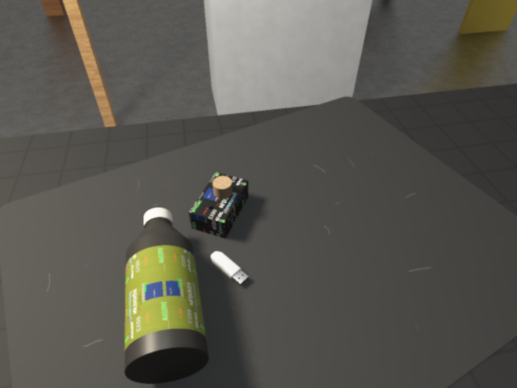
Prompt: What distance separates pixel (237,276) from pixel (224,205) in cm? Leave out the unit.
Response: 8.5

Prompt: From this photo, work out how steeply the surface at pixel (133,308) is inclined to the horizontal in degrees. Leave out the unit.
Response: 41

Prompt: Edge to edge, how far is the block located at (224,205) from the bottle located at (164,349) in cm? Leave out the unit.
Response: 1.9

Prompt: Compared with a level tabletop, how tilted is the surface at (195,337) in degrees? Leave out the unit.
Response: 51

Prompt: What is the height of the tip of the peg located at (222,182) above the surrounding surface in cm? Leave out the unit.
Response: 1.6

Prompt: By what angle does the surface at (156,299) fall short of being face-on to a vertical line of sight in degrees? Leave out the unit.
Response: 2

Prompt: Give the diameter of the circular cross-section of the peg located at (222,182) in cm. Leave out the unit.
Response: 2.2

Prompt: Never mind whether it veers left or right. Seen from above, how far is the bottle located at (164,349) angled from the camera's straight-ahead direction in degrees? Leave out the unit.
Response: 14

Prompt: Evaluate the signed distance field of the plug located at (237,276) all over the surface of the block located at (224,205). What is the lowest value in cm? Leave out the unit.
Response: 2.4

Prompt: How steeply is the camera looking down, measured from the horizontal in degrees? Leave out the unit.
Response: 45

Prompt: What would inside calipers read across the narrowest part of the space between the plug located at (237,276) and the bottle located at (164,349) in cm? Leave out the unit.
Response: 2.3

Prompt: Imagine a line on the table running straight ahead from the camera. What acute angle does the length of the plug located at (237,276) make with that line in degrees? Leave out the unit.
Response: 47

